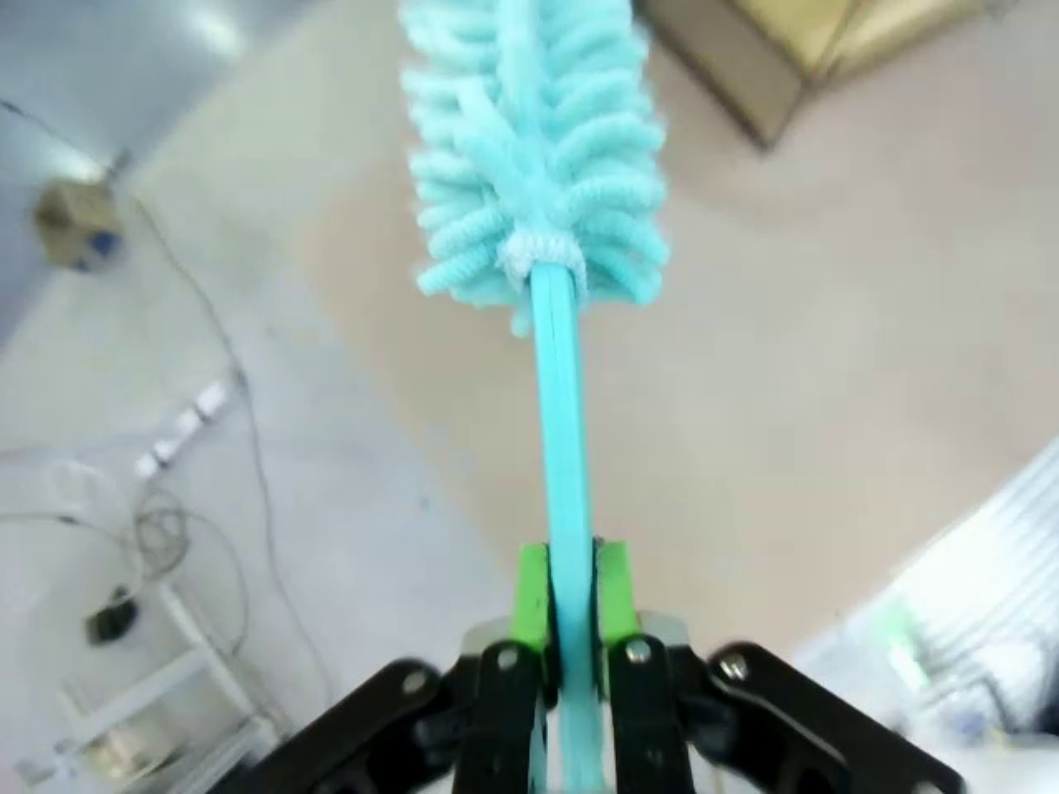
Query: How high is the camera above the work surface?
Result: 501 millimetres
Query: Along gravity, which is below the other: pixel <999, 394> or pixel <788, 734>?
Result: pixel <999, 394>
